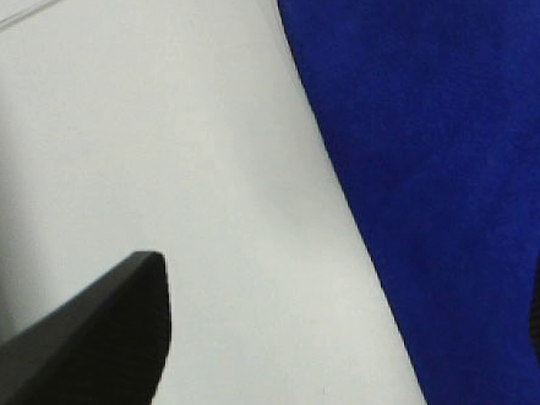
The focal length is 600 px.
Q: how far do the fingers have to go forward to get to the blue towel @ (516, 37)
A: 16.0 cm
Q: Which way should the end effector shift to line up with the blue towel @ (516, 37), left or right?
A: right
